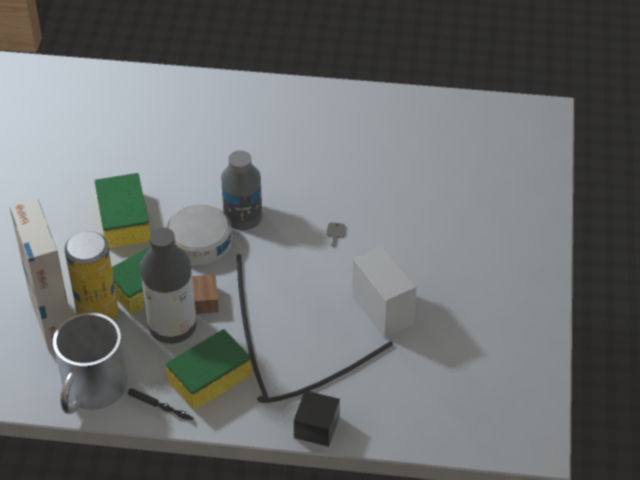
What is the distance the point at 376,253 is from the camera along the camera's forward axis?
186.8cm

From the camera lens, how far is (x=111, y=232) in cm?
195.0

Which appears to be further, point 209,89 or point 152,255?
point 209,89

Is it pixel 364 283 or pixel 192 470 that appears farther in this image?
pixel 192 470

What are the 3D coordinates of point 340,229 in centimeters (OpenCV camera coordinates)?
(2.8, -1.4, 199.1)

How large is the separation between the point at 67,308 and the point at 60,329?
0.051m

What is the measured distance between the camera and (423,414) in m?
1.793

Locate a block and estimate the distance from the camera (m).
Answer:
(316, 418), 1.744 m

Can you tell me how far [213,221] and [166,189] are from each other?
122mm

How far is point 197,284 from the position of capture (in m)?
1.896

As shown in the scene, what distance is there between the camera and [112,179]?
2.001 m

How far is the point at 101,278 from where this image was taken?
1.812 meters

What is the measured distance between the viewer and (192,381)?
177.9 centimetres

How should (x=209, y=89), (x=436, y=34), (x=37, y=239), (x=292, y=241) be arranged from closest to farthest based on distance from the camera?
(x=37, y=239)
(x=292, y=241)
(x=209, y=89)
(x=436, y=34)

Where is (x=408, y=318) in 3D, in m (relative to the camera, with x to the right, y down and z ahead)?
(0.112, 0.099, 1.869)

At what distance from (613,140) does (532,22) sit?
39.7 cm

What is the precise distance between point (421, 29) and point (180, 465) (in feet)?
4.037

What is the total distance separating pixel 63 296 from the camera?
1797 millimetres
